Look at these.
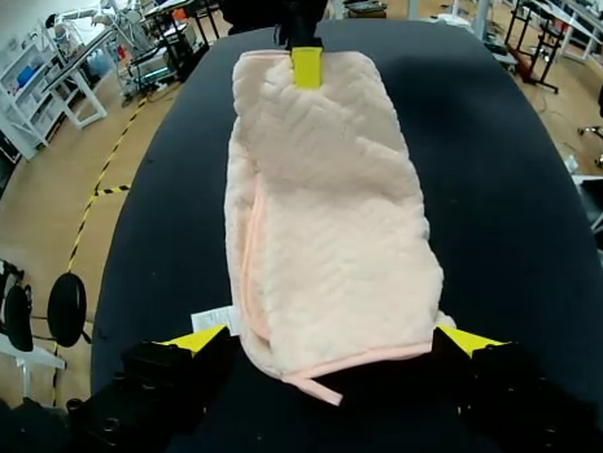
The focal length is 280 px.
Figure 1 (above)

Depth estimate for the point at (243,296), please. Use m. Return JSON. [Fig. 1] {"value_m": 0.24}
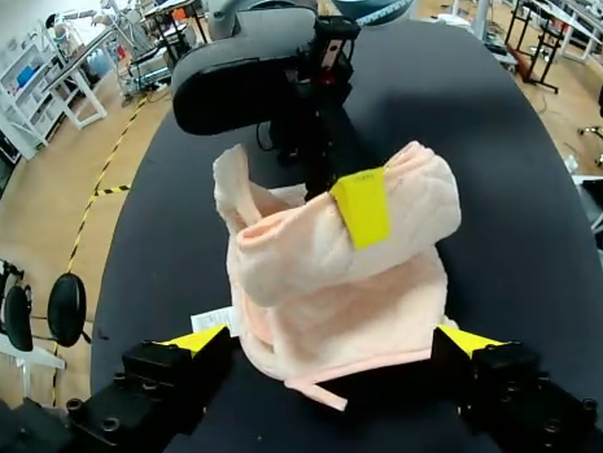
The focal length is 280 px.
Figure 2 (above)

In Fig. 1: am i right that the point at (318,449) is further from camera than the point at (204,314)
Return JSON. {"value": false}
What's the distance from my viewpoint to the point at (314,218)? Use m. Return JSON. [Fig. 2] {"value_m": 0.14}
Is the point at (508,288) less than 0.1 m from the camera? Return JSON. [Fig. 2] {"value": false}
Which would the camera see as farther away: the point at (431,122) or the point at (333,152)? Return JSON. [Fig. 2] {"value": "point at (431,122)"}
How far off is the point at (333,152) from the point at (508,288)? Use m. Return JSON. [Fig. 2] {"value_m": 0.23}
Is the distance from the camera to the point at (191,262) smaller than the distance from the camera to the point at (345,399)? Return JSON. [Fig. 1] {"value": false}
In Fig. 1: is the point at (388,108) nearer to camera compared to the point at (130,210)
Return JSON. {"value": true}
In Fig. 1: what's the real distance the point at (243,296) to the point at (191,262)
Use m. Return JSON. {"value_m": 0.09}
